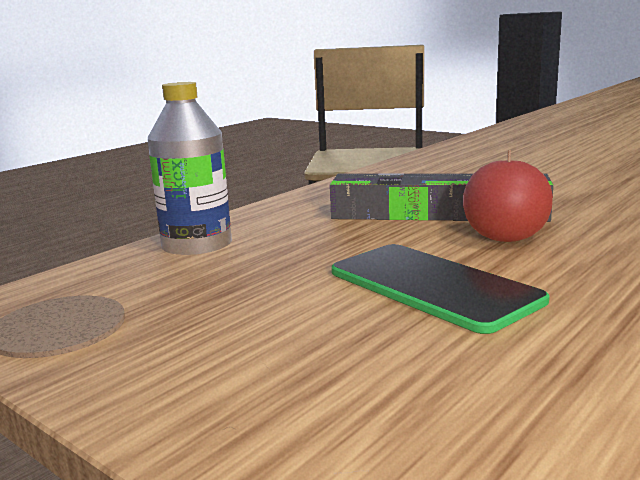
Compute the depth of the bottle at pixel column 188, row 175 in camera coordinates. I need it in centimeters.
58.3 centimeters, roughly.
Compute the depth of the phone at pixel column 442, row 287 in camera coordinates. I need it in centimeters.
48.7 centimeters, roughly.
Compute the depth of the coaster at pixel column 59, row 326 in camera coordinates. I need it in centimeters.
46.5 centimeters, roughly.
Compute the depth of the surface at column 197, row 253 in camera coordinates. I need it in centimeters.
60.6 centimeters, roughly.
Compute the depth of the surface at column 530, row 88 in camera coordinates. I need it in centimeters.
332.5 centimeters, roughly.
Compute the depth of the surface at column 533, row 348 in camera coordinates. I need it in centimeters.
41.2 centimeters, roughly.
